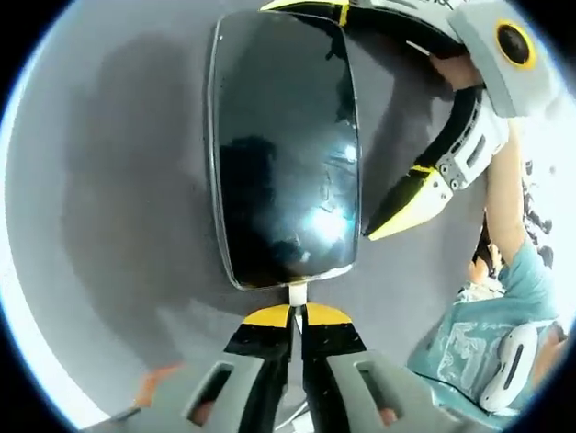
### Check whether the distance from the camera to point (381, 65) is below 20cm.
Yes.

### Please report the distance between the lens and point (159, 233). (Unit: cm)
From the lens, point (159, 233) is about 7.9cm away.

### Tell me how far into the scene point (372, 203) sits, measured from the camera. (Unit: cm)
Point (372, 203) sits 10.2cm from the camera.

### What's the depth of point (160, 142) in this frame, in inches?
Looking through the camera, point (160, 142) is about 2.8in away.

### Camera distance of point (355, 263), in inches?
The estimated depth of point (355, 263) from the camera is 4.2in.

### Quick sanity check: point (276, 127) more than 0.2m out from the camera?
No.

